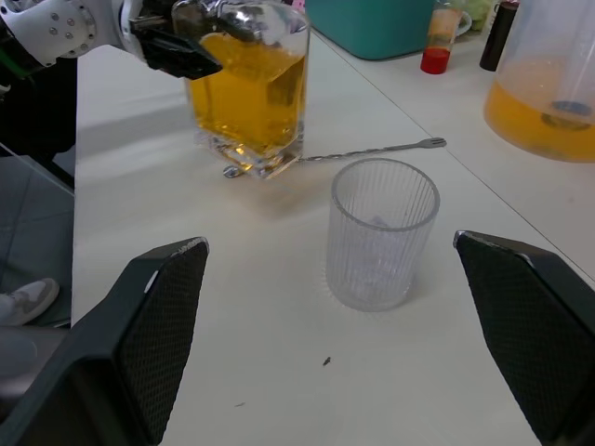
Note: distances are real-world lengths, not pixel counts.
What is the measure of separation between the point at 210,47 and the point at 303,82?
79 mm

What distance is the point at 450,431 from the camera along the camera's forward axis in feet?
0.715

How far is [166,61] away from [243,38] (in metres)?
0.067

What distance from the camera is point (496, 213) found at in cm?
34.6

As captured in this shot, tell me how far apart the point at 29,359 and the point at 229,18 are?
403 millimetres

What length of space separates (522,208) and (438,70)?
278 mm

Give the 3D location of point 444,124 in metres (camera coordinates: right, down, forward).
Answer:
(0.178, -0.117, 0.448)

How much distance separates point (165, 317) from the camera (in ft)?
0.238

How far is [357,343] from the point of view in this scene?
0.260 metres

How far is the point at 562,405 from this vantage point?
0.065 metres

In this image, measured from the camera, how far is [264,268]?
303mm

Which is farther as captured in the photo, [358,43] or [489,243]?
[358,43]

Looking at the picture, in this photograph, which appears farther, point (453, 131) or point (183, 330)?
point (453, 131)

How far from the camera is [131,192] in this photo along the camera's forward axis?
0.362 meters

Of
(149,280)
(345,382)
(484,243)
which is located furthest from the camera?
(345,382)

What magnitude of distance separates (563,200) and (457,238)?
33.5 cm

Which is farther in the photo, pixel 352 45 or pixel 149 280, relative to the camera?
pixel 352 45

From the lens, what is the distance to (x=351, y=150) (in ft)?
1.340

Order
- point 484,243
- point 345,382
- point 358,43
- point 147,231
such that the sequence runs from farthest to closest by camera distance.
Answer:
point 358,43 > point 147,231 > point 345,382 > point 484,243

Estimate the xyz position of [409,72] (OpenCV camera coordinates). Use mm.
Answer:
(162, -218, 540)

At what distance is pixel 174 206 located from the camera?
13.76 inches

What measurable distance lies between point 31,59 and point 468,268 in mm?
360

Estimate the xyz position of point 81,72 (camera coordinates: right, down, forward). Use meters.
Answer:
(-0.320, -0.216, 0.527)
